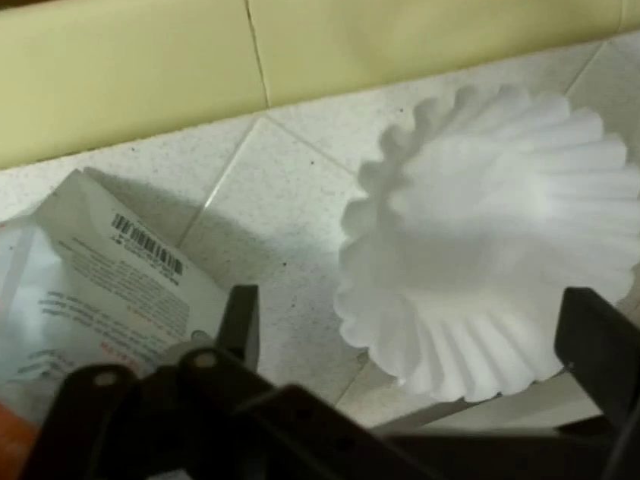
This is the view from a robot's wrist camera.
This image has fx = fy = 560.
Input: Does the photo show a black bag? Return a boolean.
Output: False
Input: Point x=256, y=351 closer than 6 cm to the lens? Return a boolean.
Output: False
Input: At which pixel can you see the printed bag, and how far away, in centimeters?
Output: x=114, y=290, 17.2 cm
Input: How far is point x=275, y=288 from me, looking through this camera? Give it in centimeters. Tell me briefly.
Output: In camera coordinates, point x=275, y=288 has a depth of 26.1 cm.
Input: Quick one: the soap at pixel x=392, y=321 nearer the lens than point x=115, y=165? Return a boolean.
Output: I can't see the soap here.
